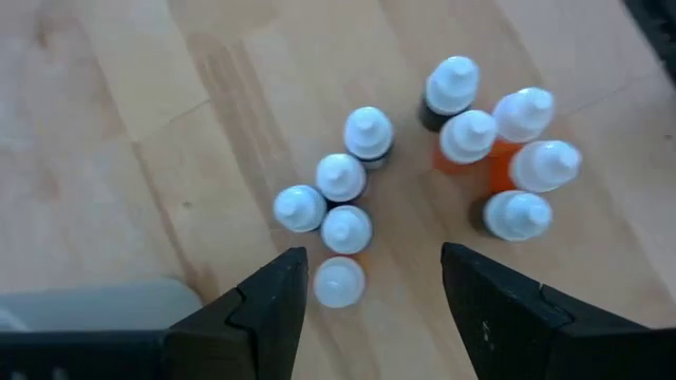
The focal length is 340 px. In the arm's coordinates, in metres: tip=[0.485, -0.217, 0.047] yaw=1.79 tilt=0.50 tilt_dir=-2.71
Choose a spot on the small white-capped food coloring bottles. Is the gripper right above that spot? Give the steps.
Small white-capped food coloring bottles: pixel (340, 209)
Where the gripper would land: (375, 249)
Offset right in the image ≈ -0.011 m
Offset up in the image ≈ 0.014 m
Image right, in the arm's axes = (cos(yaw), sin(yaw)) = (cos(1.79), sin(1.79)) = (-0.217, 0.976)
Image up, in the arm's axes = (-sin(yaw), cos(yaw)) = (-0.976, -0.217)
Move = offset right * image right + offset up * image up = -0.011 * (-0.217, 0.976) + 0.014 * (-0.976, -0.217) = (-0.011, -0.014) m
Target = tip + move = (0.485, -0.217) + (-0.011, -0.014) = (0.474, -0.231) m
Length of the move = sqrt((-0.011)^2 + (-0.014)^2) = 0.018 m
Lined up (within 0.02 m)? 0.018 < 0.02, so yes
